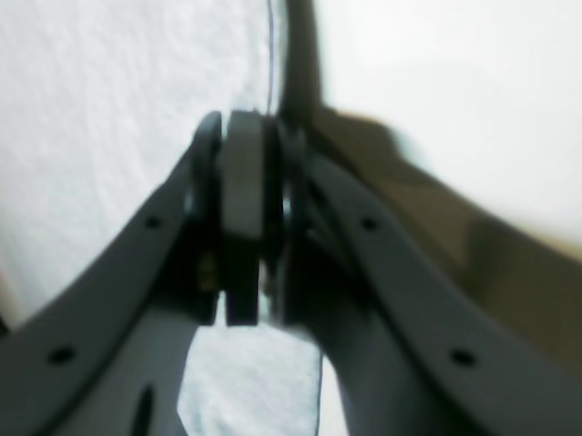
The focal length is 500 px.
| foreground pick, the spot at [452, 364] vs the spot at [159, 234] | the spot at [452, 364] |
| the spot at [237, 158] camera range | 3.8 in |
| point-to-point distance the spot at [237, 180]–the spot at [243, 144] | 0.4 in |
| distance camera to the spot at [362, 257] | 3.0 in |
